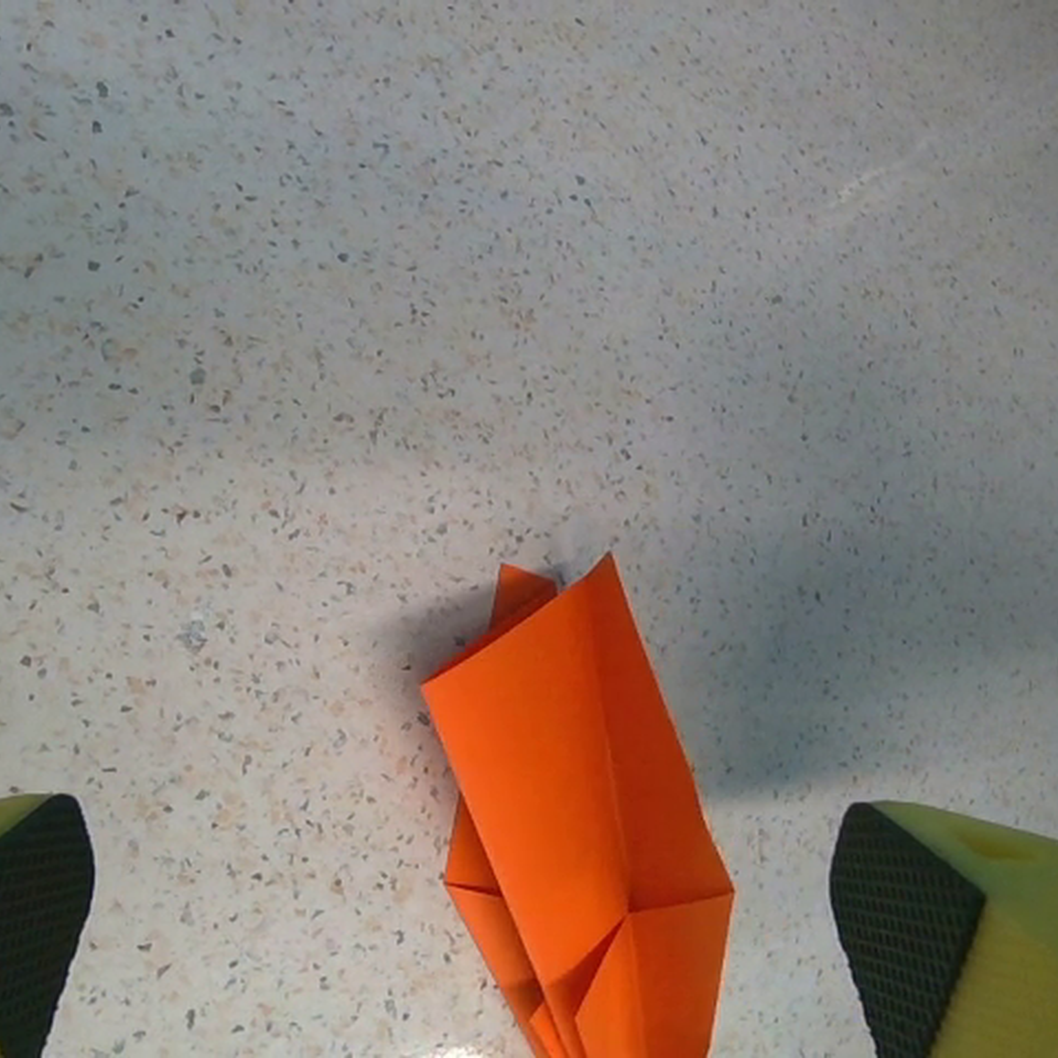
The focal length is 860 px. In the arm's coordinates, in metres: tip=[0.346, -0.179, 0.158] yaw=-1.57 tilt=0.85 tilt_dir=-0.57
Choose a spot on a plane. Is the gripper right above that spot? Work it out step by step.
Plane: at (591, 816)
Where the gripper would land: (156, 764)
Gap right in the picture ≈ 0.132 m
Gap up in the picture ≈ -0.018 m
Picture right, in the arm's axes = (cos(yaw), sin(yaw)) = (cos(-1.57), sin(-1.57)) = (0.001, -1.000)
Picture up, in the arm's axes = (-sin(yaw), cos(yaw)) = (1.000, 0.001)
Move = gap right * picture right + gap up * picture up = 0.132 * (0.001, -1.000) + (-0.018) * (1.000, 0.001) = (-0.018, -0.132) m
Goal = tip + move = (0.346, -0.179) + (-0.018, -0.132) = (0.328, -0.311) m
Distance to move = sqrt((-0.018)^2 + (-0.132)^2) = 0.133 m
Lined up (within 0.02 m)? 0.133 >= 0.02, so no
